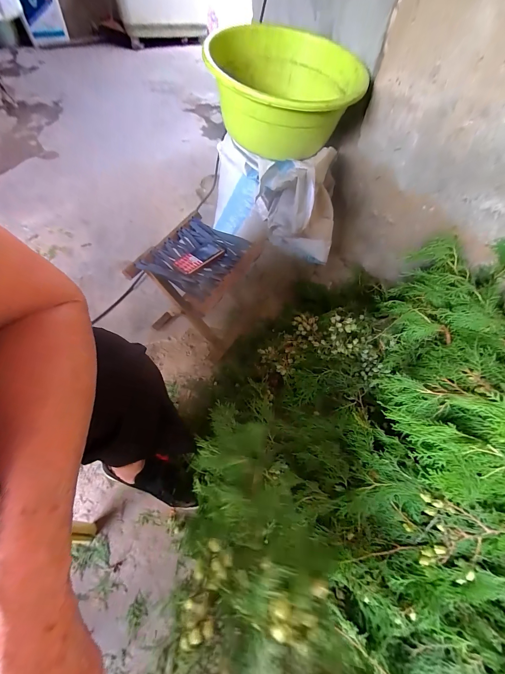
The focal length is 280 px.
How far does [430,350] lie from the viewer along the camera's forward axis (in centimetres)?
51.8

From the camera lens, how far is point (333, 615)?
41.9 cm

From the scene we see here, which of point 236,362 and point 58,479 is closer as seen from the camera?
point 58,479

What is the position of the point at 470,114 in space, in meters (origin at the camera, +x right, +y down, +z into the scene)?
(0.489, -0.499, 0.625)

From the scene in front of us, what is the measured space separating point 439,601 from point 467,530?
0.354 feet

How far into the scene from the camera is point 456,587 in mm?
397

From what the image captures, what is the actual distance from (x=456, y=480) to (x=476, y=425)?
0.087 metres

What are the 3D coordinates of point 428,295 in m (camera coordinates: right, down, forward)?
(0.379, -0.089, 0.600)

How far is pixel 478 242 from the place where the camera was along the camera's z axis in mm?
694

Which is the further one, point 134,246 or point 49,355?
point 134,246

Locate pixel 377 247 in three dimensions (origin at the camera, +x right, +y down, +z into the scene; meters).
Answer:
(0.393, -0.283, 0.879)

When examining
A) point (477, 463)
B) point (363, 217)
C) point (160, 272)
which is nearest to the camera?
point (477, 463)

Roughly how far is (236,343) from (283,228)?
0.327 meters

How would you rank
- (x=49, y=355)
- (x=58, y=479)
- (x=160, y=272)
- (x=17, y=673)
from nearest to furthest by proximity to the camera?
(x=17, y=673) < (x=58, y=479) < (x=49, y=355) < (x=160, y=272)

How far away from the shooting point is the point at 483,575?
15.20 inches

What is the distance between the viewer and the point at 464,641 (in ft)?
1.175

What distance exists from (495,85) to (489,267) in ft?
1.181

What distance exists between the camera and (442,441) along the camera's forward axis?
0.426 metres

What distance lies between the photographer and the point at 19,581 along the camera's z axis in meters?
0.146

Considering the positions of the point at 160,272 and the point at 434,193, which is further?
the point at 434,193

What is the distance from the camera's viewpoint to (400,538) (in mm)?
434

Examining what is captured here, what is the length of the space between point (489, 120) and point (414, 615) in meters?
0.931

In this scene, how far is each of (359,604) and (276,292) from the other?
72.0cm
